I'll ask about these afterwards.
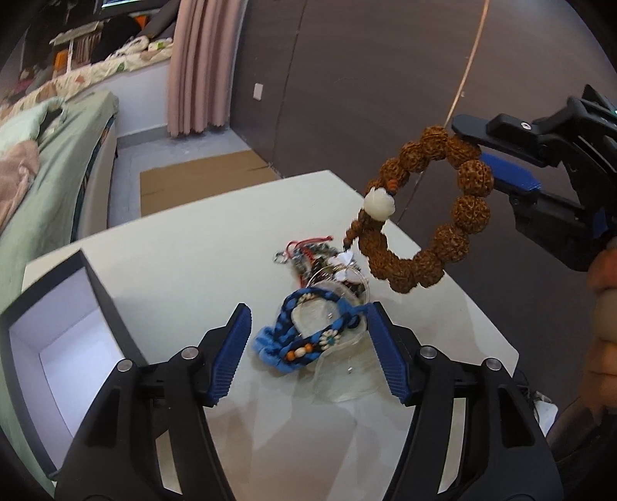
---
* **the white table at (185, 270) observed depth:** 0.184m
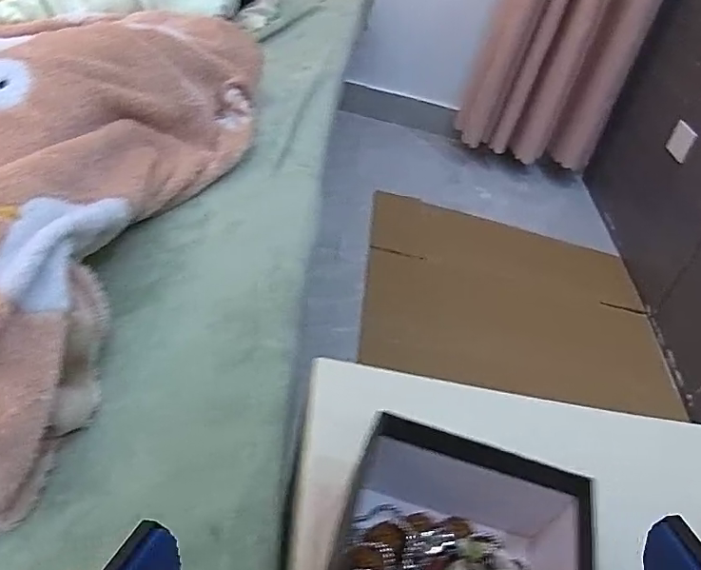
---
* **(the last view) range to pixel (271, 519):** 0.268m
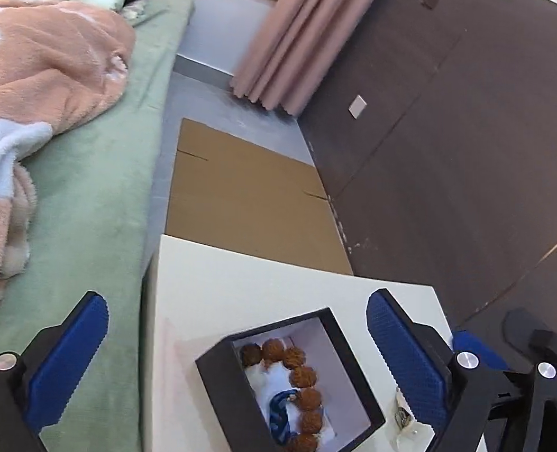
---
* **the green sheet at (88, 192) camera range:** 0.283m
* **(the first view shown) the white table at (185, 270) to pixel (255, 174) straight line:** 1.050m
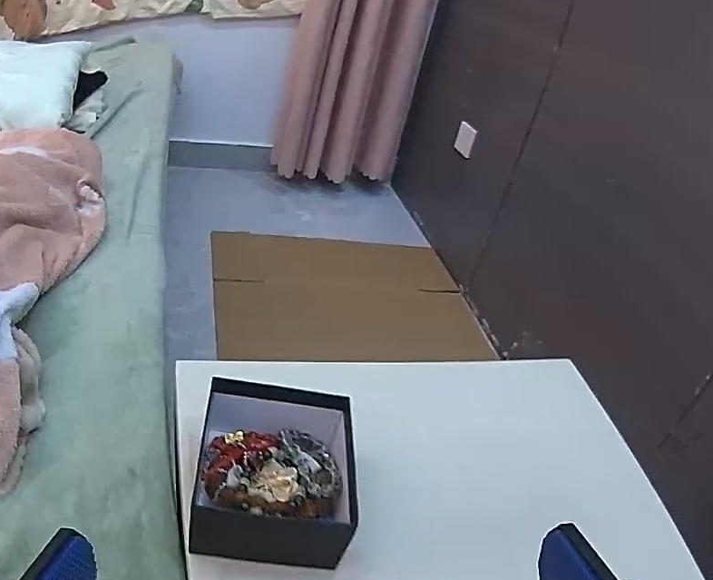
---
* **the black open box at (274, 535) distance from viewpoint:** 0.324m
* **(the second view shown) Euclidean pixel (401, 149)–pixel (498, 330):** 0.730m
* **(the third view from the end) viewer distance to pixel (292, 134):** 0.583m
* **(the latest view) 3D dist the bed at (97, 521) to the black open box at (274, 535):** 0.131m
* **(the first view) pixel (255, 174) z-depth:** 1.143m
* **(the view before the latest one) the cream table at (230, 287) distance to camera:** 0.307m
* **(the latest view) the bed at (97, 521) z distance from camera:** 0.336m
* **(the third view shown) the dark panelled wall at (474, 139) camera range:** 0.850m
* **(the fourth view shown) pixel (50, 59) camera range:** 0.856m
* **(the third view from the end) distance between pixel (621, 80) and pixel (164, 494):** 1.699m
